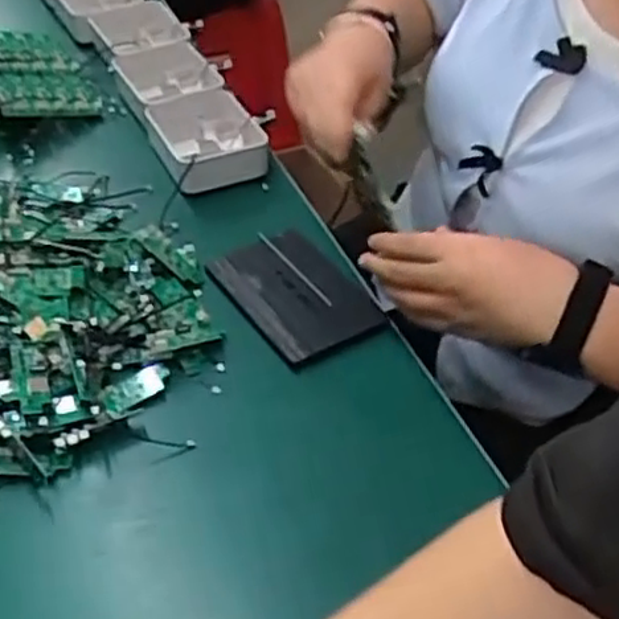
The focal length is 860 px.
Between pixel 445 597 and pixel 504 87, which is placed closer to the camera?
pixel 445 597

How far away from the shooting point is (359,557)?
23.10 inches

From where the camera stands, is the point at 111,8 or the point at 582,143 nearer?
the point at 582,143

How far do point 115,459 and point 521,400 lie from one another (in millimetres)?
405

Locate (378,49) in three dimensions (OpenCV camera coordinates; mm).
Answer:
(59, -226, 760)

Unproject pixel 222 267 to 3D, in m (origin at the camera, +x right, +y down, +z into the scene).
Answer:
(-0.078, -0.037, 0.771)

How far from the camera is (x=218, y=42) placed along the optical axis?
5.271 ft

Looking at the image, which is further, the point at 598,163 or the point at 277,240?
the point at 277,240

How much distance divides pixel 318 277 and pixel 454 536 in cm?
37.8

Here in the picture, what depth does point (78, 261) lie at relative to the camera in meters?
0.726

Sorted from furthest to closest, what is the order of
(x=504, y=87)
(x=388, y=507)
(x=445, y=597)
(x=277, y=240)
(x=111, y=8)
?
(x=111, y=8), (x=277, y=240), (x=504, y=87), (x=388, y=507), (x=445, y=597)

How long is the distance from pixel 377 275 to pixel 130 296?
0.212m

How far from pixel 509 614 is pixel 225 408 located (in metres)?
0.321

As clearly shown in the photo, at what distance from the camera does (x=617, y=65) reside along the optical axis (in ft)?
2.131

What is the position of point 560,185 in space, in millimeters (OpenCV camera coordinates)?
(188, -93, 672)

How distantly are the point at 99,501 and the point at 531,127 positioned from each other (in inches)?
17.18

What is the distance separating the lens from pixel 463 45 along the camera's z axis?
2.465ft

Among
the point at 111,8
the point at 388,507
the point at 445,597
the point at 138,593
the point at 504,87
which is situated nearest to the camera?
the point at 445,597

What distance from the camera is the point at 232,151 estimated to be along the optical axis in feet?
2.842

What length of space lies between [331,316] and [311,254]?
75 millimetres

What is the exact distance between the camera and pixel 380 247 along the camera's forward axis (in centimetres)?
66.4

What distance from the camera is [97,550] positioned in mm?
575

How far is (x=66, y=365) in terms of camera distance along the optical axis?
0.647 metres
